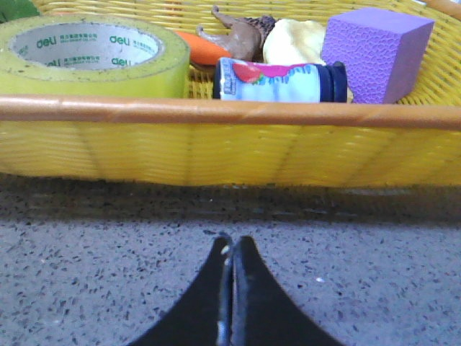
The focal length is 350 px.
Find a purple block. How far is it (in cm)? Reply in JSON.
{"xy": [379, 43], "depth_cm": 25.2}
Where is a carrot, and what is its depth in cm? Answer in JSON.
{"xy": [205, 53], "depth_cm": 28.3}
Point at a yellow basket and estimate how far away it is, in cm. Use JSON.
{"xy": [197, 140], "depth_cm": 15.1}
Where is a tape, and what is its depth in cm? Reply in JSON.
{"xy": [70, 54], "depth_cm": 23.7}
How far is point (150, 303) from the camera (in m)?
0.151
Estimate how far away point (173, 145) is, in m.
0.155
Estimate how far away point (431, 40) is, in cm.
31.1
